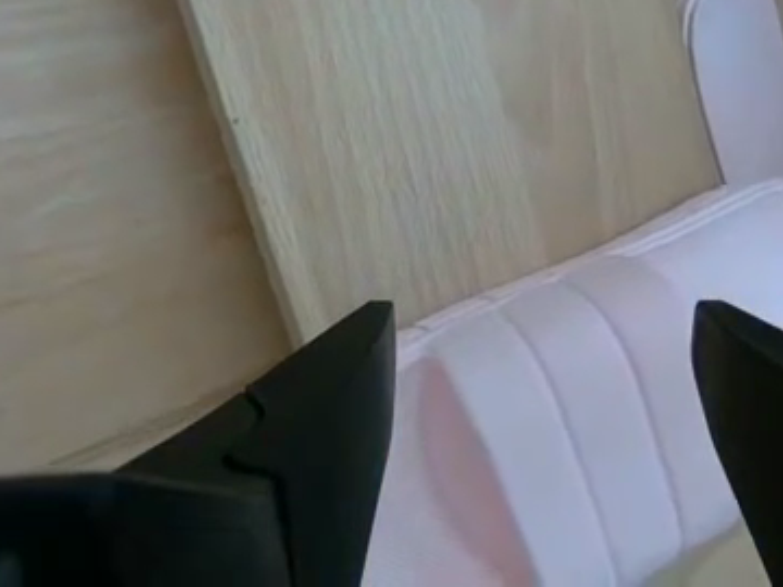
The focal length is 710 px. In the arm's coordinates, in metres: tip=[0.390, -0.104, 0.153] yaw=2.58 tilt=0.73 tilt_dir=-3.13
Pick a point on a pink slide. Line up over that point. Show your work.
Pink slide: at (555, 481)
Where the gripper would land: (279, 276)
Error right in the image ≈ 0.053 m
Error up in the image ≈ -0.053 m
Image right, in the arm's axes = (cos(yaw), sin(yaw)) = (cos(2.58), sin(2.58)) = (-0.846, 0.533)
Image up, in the arm's axes = (-sin(yaw), cos(yaw)) = (-0.533, -0.846)
Move = error right · image right + error up · image up = 0.053 · (-0.846, 0.533) + (-0.053) · (-0.533, -0.846) = (-0.017, 0.073) m
Target = tip + move = (0.390, -0.104) + (-0.017, 0.073) = (0.373, -0.031) m
Distance to move = √((-0.017)² + 0.073²) = 0.075 m
Lined up before moving (within 0.02 m)? 0.075 ≥ 0.02, so no
